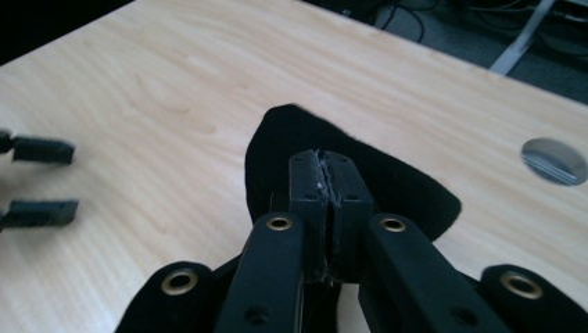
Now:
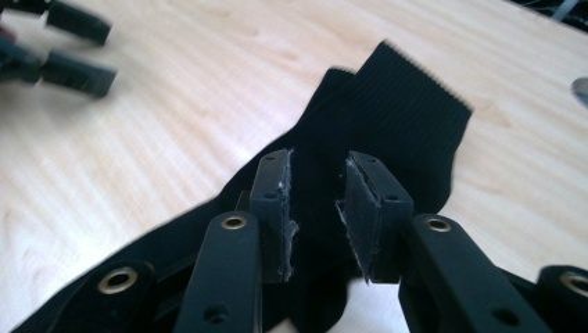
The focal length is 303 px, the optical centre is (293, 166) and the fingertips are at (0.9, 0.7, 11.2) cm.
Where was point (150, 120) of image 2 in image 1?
[114, 243]
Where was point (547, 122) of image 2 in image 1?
[498, 197]
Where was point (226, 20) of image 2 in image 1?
[186, 117]
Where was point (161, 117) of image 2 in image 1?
[124, 238]
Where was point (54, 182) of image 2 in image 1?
[23, 327]
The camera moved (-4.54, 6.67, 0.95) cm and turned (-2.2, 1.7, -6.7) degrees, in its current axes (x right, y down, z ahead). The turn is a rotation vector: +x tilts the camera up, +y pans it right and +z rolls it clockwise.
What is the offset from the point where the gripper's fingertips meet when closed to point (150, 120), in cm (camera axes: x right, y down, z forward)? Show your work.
Same point in image 1: (114, 243)
Lens distortion: small
Without the rotation = (114, 243) rotated by (2.2, -1.7, 6.7) degrees = (96, 210)
Disparity in y = 210 - 120 = 90 px
Pixels from centre = 210 - 166 = 44 px
Depth = (focal length * move down - pixels from centre * move ahead) / disparity = (303 * 6.67 - 44 * 0.95) / 90 = (2021.01 - 41.8) / 90 = 1979.21 / 90 = 22.0 cm
Right of the camera = (x - centre x) * depth / focal length = (150 - 293) * 22.0 / 303 = -10.4 cm
Down from the camera = (y - centre y) * depth / focal length = (120 - 166) * 22.0 / 303 = -3.3 cm
Offset = (right, down, depth) - fingertips = (-10.4, -3.3, 22.0) - (0.9, 0.7, 11.2) = (-11.3, -4.0, 10.8) cm
Between the fingers? no
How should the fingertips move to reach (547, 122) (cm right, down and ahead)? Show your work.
Same point in image 1: (498, 197)
Lens distortion: small
Without the rotation = (498, 197) rotated by (2.2, -1.7, 6.7) degrees = (480, 207)
Disparity in y = 207 - 122 = 85 px
Pixels from centre = 207 - 166 = 41 px
Depth = (focal length * move down - pixels from centre * move ahead) / disparity = (303 * 6.67 - 41 * 0.95) / 85 = (2021.01 - 38.95) / 85 = 1982.06 / 85 = 23.3 cm
Right of the camera: about 19.8 cm
Down from the camera: about -3.4 cm
Offset = (right, down, depth) - fingertips = (19.8, -3.4, 23.3) - (0.9, 0.7, 11.2) = (18.9, -4.1, 12.1) cm
Between the fingers? no
